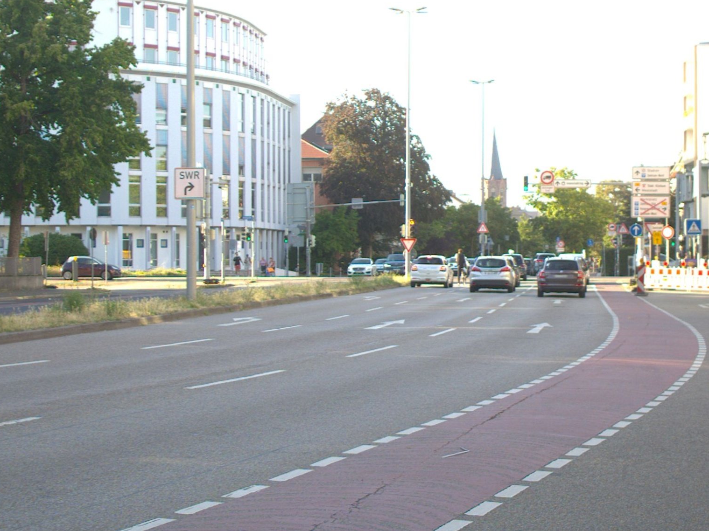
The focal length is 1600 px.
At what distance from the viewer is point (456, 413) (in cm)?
1492

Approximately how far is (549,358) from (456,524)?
46.8 feet

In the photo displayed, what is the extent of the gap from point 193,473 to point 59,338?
15420 millimetres

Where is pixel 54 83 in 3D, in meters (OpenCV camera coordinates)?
(-13.18, -7.97, 70.12)

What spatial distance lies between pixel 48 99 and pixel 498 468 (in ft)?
202

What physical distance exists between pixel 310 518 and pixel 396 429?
4427mm

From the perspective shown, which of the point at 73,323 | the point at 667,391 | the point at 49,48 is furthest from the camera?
the point at 49,48

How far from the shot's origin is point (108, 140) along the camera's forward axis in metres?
67.1

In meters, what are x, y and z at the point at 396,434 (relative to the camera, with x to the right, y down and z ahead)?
(0.34, 1.38, 13.11)

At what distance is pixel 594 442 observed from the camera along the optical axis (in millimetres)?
12858

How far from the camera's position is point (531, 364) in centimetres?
2203

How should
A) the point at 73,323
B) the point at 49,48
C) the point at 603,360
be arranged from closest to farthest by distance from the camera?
1. the point at 603,360
2. the point at 73,323
3. the point at 49,48

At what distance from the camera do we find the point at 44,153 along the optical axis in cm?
6700

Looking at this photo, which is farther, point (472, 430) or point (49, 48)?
point (49, 48)

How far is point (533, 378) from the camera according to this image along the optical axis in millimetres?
19244

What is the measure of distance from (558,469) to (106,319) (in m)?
18.9

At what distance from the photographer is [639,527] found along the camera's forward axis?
9.00 meters

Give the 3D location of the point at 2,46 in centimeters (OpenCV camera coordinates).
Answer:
(-1468, -910, 6648)

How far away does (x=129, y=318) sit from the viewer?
30.0 meters

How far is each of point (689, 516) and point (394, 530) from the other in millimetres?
1884

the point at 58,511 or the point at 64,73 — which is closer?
the point at 58,511

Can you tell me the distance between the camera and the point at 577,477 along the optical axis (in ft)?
35.7

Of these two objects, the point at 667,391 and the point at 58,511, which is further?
the point at 667,391
